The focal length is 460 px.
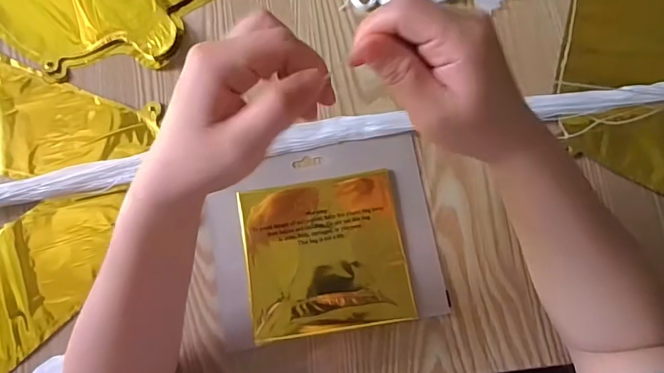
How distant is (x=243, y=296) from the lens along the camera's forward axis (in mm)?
395

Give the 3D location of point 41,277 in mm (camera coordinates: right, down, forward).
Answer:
(-257, 81, 387)

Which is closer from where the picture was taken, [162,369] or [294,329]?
[162,369]

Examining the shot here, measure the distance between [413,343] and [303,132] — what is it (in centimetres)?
20.9

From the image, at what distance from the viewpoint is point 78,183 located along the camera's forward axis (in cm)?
40.4

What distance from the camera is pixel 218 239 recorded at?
402 mm

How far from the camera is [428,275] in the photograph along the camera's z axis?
1.333 feet

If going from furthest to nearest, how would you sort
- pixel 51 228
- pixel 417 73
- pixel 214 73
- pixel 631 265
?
pixel 51 228 > pixel 631 265 > pixel 417 73 > pixel 214 73

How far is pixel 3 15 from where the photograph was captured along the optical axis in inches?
17.30

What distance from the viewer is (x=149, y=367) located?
0.315 m

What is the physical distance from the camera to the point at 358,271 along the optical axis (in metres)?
0.404

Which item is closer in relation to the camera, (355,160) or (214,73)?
(214,73)

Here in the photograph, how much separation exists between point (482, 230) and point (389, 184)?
0.093 metres

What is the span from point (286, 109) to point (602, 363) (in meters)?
0.314

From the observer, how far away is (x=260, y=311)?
1.293 ft

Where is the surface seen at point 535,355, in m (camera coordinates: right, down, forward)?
(0.172, 0.146, 0.400)

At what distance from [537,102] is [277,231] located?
0.265m

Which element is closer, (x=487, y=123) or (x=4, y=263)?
(x=487, y=123)

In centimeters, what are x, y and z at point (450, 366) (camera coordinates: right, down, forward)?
(10.0, 15.5, 39.5)

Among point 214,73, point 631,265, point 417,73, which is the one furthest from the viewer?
point 631,265

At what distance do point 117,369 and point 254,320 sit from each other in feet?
0.417

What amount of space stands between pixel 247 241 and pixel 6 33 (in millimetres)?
317

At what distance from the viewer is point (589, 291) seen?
33.2 cm
